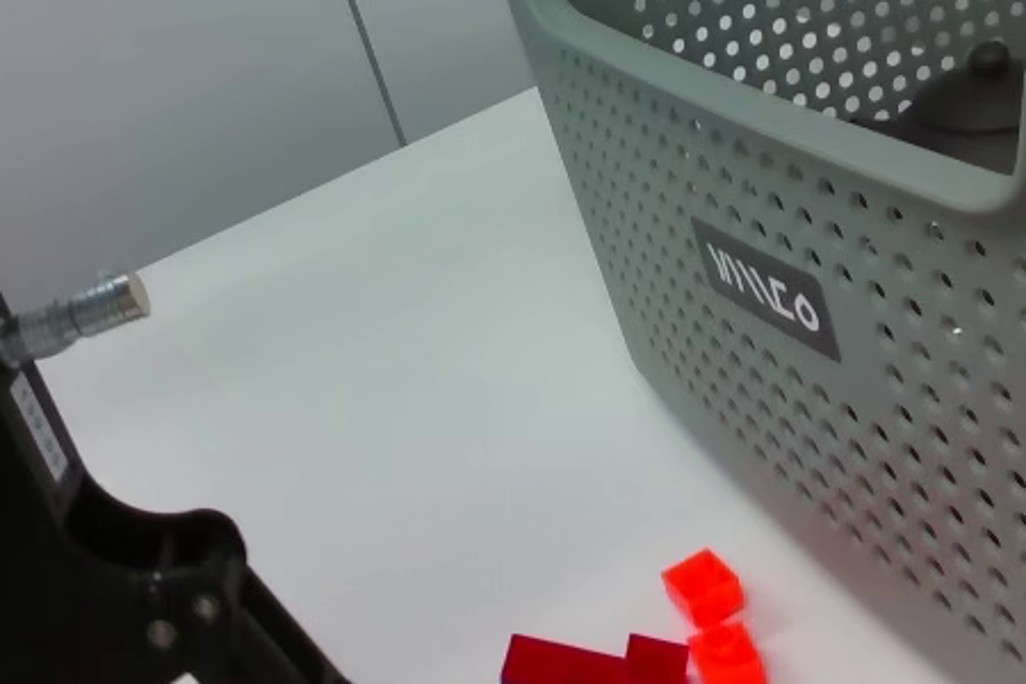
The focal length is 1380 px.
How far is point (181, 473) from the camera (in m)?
0.53
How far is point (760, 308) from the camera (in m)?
0.33
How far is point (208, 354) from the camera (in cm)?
61.1
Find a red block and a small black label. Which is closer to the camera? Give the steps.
Red block: at (703, 587), depth ≈ 37.7 cm
Small black label: at (780, 295), depth ≈ 31.7 cm
Comparison: 31.7 < 37.7
Answer: small black label
